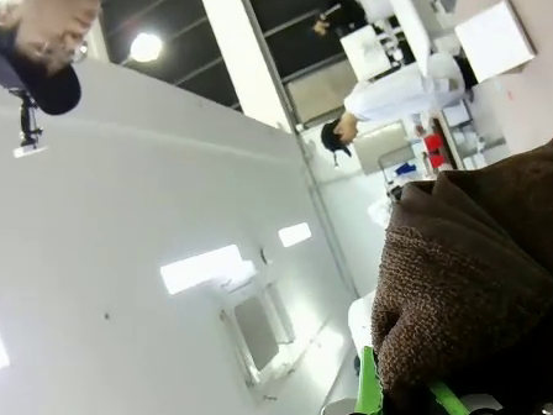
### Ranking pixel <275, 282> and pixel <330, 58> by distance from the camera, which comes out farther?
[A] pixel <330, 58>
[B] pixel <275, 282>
A

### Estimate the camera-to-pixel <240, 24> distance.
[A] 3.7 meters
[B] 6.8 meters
B

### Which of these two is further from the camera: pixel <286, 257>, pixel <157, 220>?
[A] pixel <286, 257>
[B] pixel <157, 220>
A

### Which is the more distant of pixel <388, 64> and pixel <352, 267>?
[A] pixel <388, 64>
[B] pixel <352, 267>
B

